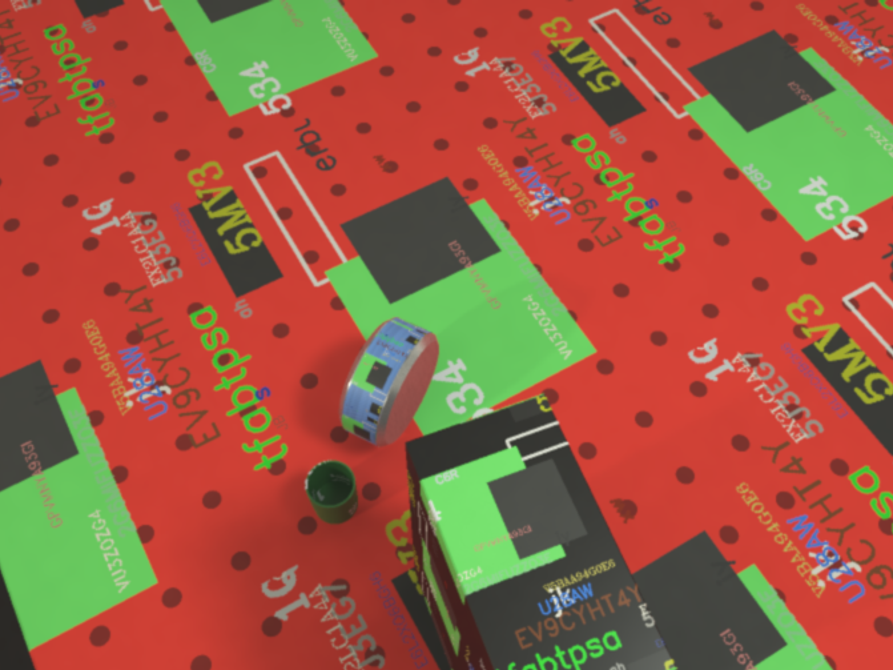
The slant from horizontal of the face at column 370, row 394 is 40°.
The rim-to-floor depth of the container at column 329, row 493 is 0.033m.
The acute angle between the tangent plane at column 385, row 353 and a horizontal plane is 2°.
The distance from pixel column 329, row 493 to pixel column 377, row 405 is 0.083m.
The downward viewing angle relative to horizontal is 61°.
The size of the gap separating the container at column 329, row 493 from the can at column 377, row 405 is 0.022m.
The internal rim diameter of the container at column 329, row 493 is 0.030m.
